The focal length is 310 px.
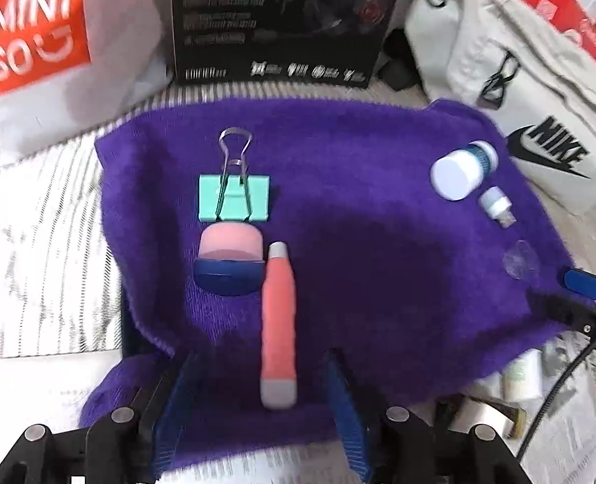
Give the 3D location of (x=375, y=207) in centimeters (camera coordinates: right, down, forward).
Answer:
(5.5, -2.5, 21.4)

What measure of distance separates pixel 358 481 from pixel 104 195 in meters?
0.206

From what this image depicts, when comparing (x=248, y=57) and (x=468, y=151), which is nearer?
(x=468, y=151)

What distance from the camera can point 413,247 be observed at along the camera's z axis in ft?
0.661

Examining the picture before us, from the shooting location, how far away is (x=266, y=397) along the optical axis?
0.405 ft

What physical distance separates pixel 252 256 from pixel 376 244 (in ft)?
0.276

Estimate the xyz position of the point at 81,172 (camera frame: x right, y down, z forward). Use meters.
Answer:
(-0.167, -0.060, 0.196)

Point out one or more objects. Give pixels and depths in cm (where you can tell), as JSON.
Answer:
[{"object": "black headset box", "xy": [290, 3]}, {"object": "mint clip", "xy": [234, 199], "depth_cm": 18.0}, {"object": "fuzzy purple towel", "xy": [365, 229], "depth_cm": 20.1}, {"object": "red paper bag", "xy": [567, 18]}, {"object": "white Nike bag", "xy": [531, 93]}, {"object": "matt coral plastic cutter", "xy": [280, 325], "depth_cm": 14.3}]

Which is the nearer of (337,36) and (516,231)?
(516,231)

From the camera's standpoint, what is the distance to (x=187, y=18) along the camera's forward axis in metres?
0.208

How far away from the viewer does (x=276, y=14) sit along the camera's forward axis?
0.228 metres

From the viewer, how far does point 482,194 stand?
235 millimetres

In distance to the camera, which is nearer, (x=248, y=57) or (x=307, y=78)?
(x=248, y=57)

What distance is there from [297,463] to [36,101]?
0.958 feet

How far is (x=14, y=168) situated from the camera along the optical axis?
7.35 inches

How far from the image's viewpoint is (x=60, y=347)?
0.418 feet

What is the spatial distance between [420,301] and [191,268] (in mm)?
138

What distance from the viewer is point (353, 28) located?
25.3 centimetres
